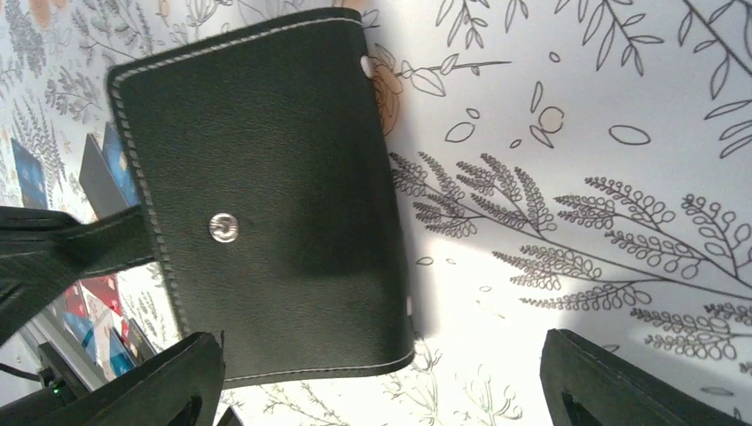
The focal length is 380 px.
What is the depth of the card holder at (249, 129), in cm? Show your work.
True size ≈ 10.5 cm
Edges: (229, 32), (304, 378)
Size in the image = √((304 − 229)² + (378 − 32)²) = 354 px
Depth = focal length × true size ÷ size in the image = 380 × 10.5 ÷ 354 = 11.3 cm
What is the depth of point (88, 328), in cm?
36.1
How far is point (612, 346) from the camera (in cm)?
9.2
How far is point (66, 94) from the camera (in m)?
0.271
